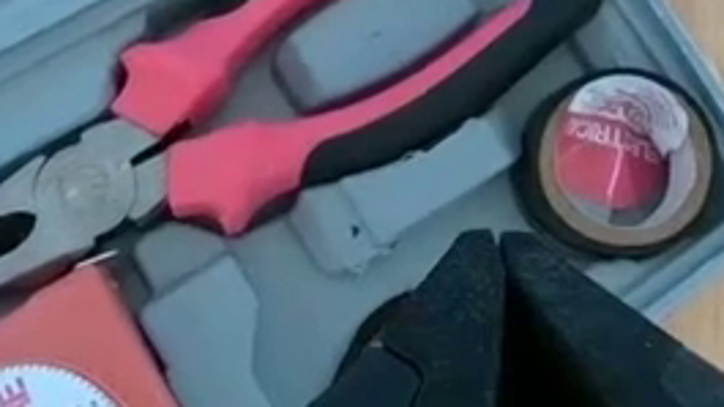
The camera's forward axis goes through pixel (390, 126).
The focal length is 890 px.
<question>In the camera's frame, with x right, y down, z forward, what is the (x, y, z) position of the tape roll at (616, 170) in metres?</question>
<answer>(0.051, 0.010, 0.201)</answer>
